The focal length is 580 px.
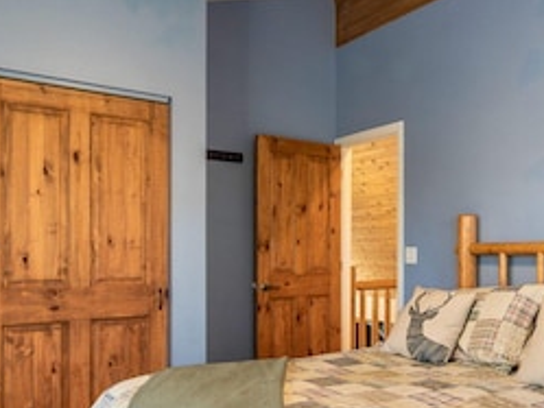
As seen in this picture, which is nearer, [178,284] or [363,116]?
[178,284]

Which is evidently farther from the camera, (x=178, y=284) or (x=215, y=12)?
(x=215, y=12)

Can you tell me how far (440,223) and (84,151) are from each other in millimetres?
2079

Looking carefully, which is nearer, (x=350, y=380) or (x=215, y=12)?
(x=350, y=380)

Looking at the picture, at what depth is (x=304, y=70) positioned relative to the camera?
461cm

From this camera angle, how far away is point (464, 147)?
11.2ft

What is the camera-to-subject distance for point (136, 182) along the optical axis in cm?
348

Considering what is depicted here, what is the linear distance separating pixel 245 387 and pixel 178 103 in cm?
205

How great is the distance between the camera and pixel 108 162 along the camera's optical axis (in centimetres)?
343

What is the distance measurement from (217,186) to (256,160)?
34 cm

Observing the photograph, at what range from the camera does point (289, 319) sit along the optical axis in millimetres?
4331

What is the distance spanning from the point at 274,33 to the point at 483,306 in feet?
9.31

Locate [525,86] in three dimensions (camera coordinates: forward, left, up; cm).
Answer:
(302, -139, 65)

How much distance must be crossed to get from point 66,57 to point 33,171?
0.61 metres

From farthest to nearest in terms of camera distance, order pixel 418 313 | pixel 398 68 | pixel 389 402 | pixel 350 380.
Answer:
pixel 398 68
pixel 418 313
pixel 350 380
pixel 389 402

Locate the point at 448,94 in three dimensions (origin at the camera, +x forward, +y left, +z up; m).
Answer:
(3.56, -1.13, 0.68)

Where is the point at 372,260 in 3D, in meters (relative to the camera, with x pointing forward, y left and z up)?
(5.98, -1.08, -0.60)

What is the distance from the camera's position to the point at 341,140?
457cm

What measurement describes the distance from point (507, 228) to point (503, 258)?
0.65 ft

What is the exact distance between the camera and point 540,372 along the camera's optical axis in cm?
197

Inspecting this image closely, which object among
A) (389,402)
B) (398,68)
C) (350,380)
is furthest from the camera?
(398,68)

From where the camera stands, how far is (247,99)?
14.5ft

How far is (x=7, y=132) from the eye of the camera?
10.6 feet
